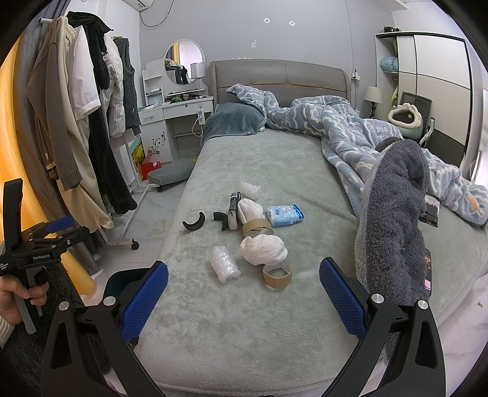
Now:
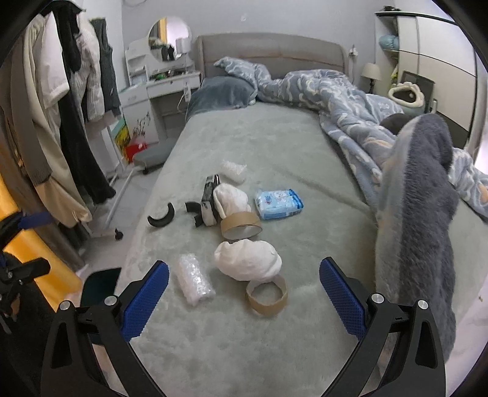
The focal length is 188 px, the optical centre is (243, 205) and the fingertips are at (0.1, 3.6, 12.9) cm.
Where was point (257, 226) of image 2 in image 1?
[270, 229]
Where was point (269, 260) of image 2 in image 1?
[279, 248]
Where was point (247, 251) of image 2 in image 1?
[264, 241]
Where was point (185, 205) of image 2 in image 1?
[213, 214]
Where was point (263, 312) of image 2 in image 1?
[274, 286]
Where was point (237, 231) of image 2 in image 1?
[255, 232]
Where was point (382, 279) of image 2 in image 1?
[360, 273]
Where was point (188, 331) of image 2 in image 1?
[218, 302]
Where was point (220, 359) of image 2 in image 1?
[243, 320]
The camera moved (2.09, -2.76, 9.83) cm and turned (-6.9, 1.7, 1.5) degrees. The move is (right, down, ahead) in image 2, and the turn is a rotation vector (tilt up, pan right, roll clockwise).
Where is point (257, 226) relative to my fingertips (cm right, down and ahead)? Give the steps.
Match in image 1: (270, 229)
Lens distortion: small
Corrected for the turn = (270, 229) rotated by (6.9, -1.7, -1.5) degrees = (264, 206)
Shift in y = 206 − 226 = -20 px
Pixels from centre = 206 − 205 = 1 px
Depth = (focal length × move down − pixels from centre × move ahead) / shift = (188 × (-2.76) − 1 × 9.83) / (-20) = (-518.88 − 9.83) / (-20) = -528.71 / (-20) = 26.4 cm
Right of the camera = (x − centre x) × depth / focal length = (257 − 243) × 26.4 / 188 = 2.0 cm
Down from the camera = (y − centre y) × depth / focal length = (226 − 205) × 26.4 / 188 = 2.9 cm
Offset = (right, down, depth) − fingertips = (2.0, 2.9, 26.4) − (0.1, 3.6, 12.9) = (1.9, -0.7, 13.5) cm
Between the fingers? no
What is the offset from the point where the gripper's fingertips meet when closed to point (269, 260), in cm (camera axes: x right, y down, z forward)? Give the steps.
Match in image 1: (279, 248)
Lens distortion: small
Corrected for the turn = (279, 248) rotated by (6.9, -1.7, -1.5) degrees = (273, 224)
Shift in y = 224 − 260 = -36 px
Pixels from centre = 224 − 205 = 19 px
Depth = (focal length × move down − pixels from centre × move ahead) / shift = (188 × (-2.76) − 19 × 9.83) / (-36) = (-518.88 − 186.77) / (-36) = -705.65 / (-36) = 19.6 cm
Right of the camera ≈ 2.8 cm
Down from the camera ≈ 6.0 cm
Offset = (right, down, depth) − fingertips = (2.8, 6.0, 19.6) − (0.1, 3.6, 12.9) = (2.7, 2.4, 6.7) cm
Between the fingers? no
